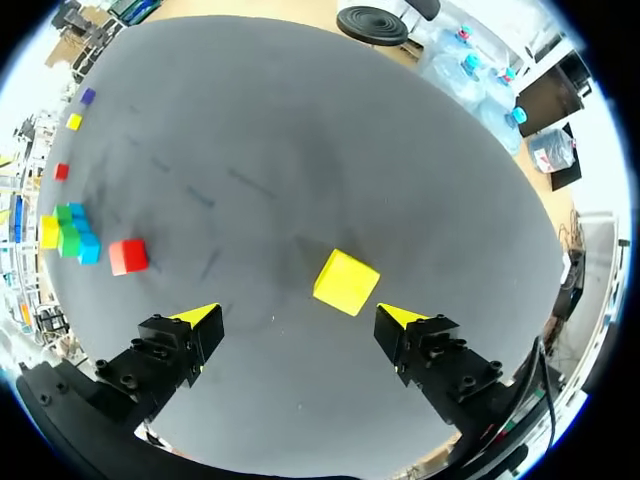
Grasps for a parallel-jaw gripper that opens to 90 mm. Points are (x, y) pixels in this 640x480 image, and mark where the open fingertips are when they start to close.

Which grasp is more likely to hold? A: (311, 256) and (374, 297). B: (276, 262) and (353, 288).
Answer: A

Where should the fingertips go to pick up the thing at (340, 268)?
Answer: [[311, 258], [375, 294]]

